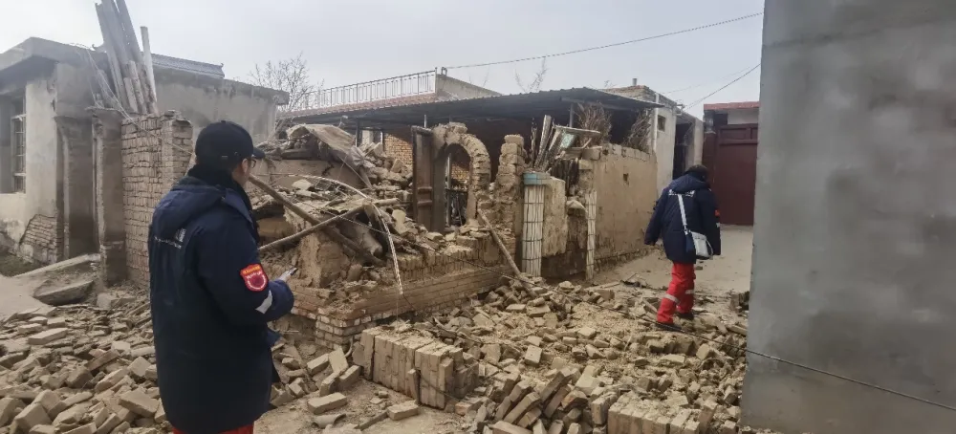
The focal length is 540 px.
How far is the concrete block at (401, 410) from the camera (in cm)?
420.3
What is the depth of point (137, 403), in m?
3.879
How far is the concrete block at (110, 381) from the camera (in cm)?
437.1
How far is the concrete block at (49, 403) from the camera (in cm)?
397.3
